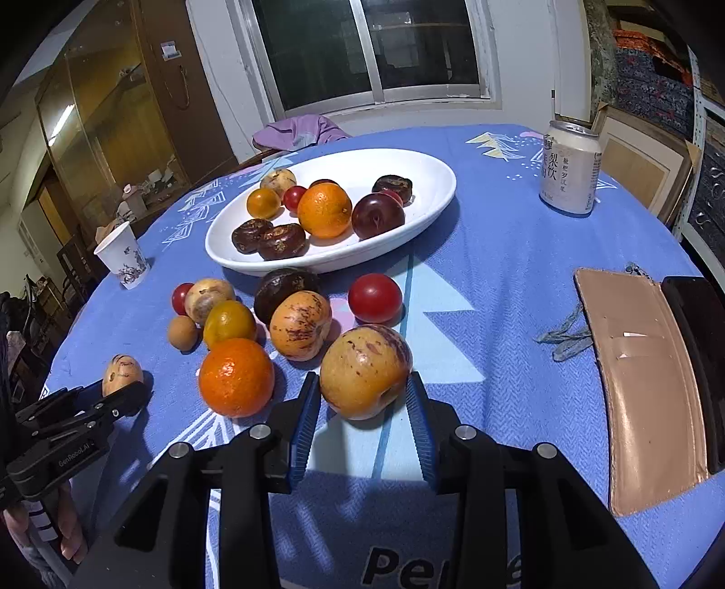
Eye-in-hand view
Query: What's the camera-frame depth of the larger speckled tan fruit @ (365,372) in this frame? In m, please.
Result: 0.11 m
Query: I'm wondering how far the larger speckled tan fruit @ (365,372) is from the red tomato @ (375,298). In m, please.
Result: 0.06 m
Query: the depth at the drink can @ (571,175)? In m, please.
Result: 0.19 m
